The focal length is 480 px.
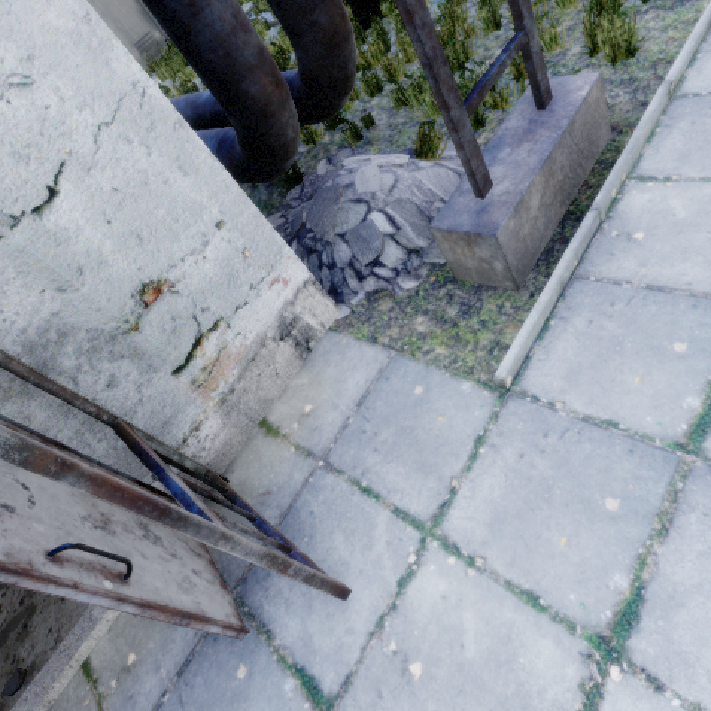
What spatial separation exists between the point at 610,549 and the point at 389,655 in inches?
48.9

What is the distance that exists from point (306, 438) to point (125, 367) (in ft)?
4.46

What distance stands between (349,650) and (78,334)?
238cm

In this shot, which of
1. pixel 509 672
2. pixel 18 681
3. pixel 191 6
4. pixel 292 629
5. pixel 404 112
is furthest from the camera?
pixel 404 112

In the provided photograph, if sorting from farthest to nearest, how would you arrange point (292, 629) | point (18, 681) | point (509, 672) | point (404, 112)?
point (404, 112) > point (18, 681) > point (292, 629) > point (509, 672)

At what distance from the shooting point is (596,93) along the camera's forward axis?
11.4ft

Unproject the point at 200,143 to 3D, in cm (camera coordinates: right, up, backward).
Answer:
(-102, 140, -307)

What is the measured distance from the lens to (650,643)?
2093 mm

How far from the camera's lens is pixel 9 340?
2.70 m

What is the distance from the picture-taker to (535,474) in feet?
8.87

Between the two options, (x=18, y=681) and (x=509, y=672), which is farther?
(x=18, y=681)

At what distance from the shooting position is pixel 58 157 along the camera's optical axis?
2.59m

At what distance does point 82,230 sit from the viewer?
109 inches

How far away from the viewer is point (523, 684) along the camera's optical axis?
2.24 metres

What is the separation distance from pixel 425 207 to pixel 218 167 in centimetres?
196

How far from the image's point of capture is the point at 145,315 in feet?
10.4

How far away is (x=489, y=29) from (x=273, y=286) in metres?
5.06

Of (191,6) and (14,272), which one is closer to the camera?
(14,272)

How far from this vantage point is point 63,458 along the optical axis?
159cm

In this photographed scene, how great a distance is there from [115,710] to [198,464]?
5.01ft

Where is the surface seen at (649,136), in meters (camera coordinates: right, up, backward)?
(2.36, 1.77, -3.64)

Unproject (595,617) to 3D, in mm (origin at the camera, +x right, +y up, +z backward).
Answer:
(1096, -1183, -2235)
